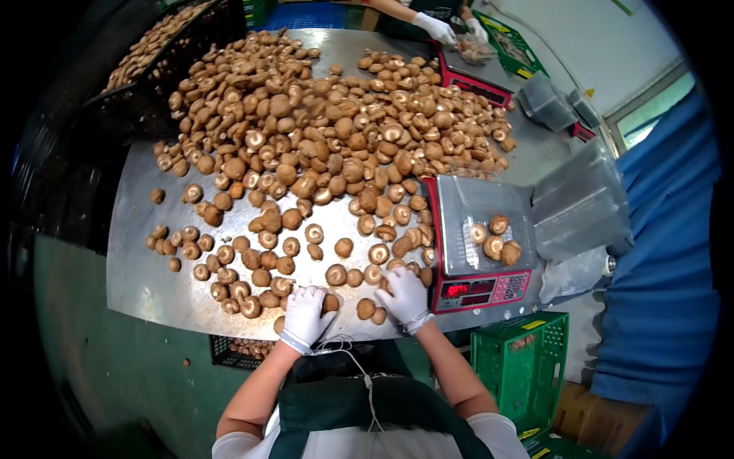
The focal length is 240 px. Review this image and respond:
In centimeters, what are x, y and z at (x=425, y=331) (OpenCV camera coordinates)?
(10.7, 18.0, 40.8)

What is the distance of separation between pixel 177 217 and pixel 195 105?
30.2cm

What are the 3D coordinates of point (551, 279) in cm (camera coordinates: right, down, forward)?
(54.0, 13.0, 53.0)

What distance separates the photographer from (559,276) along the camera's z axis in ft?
1.632

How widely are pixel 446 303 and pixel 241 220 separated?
51.6cm

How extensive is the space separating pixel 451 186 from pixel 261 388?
547 mm

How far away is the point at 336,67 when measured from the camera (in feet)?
1.946

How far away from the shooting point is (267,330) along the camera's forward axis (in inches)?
18.49

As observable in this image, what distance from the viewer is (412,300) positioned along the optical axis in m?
0.433

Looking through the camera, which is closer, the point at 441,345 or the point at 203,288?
the point at 441,345

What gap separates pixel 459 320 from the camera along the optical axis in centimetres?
53.8

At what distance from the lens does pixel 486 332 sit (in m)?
0.732

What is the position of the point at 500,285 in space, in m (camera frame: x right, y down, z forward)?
(0.329, 0.124, 0.509)

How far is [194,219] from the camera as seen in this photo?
0.477 metres

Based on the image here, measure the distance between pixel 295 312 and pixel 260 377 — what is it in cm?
14.2

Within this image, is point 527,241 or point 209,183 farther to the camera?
point 209,183

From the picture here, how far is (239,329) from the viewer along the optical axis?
458 millimetres

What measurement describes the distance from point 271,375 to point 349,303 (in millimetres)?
232

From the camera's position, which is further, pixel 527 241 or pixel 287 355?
pixel 527 241

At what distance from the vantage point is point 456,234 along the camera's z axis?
46.2 centimetres

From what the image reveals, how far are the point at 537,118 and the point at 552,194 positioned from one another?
51.9cm

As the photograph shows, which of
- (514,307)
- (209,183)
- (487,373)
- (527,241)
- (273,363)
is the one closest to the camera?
(273,363)

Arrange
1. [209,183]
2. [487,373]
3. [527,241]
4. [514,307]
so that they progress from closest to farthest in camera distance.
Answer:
[527,241], [209,183], [514,307], [487,373]
